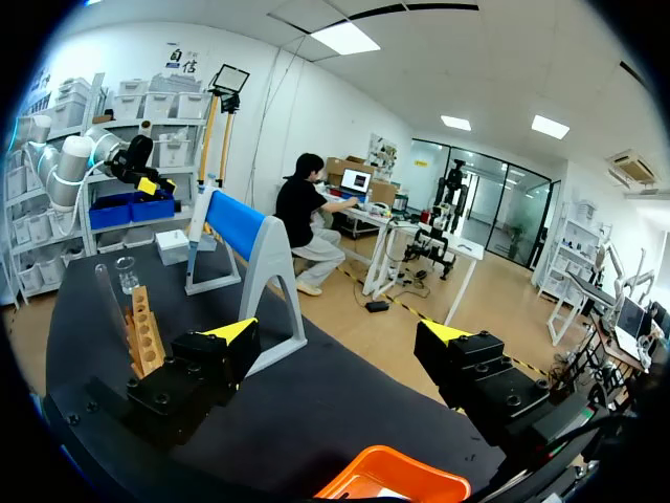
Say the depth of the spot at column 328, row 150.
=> 334.2 centimeters
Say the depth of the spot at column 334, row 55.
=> 212.1 centimeters
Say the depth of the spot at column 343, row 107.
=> 320.6 centimeters
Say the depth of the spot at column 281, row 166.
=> 280.2 centimeters
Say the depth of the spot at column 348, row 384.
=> 33.8 centimeters
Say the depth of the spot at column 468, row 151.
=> 448.6 centimeters
